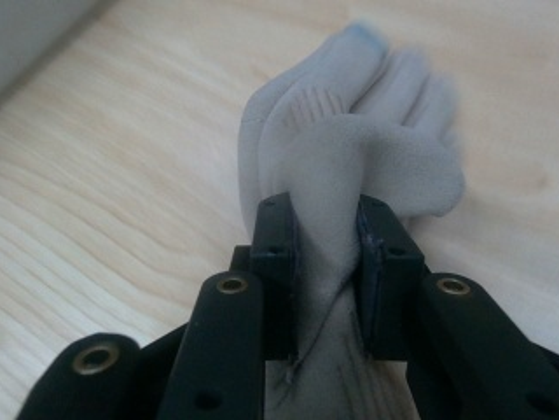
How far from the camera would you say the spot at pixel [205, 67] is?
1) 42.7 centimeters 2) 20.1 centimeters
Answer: 2
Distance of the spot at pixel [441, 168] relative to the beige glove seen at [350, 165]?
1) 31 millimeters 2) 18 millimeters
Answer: 1
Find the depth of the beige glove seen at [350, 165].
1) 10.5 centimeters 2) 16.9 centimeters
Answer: 1
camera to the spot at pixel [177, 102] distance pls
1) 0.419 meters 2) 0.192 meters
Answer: 2
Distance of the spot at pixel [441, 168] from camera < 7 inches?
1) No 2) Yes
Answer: 2
